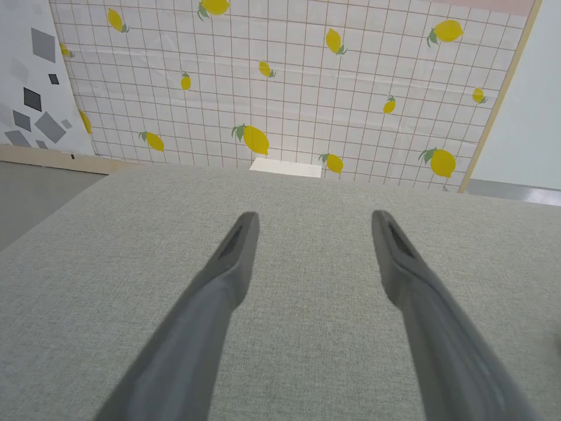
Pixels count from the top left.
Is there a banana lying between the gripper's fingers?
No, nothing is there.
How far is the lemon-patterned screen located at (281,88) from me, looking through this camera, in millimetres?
roughly 785 mm
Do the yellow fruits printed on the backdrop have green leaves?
Yes, the printed yellow fruits have green leaves.
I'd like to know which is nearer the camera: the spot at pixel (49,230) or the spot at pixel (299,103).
the spot at pixel (49,230)
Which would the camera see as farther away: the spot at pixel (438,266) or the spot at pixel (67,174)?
the spot at pixel (67,174)
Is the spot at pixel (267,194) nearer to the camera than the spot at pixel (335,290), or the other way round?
the spot at pixel (335,290)
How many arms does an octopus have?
Eight arms
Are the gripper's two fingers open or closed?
Open
